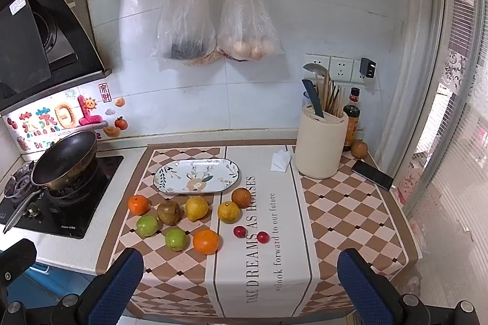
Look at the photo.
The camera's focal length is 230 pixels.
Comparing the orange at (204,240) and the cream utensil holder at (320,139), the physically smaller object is the orange.
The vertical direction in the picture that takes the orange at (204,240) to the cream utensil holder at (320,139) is up.
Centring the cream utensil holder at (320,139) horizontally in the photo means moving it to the left.
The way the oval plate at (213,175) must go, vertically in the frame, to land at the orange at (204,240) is down.
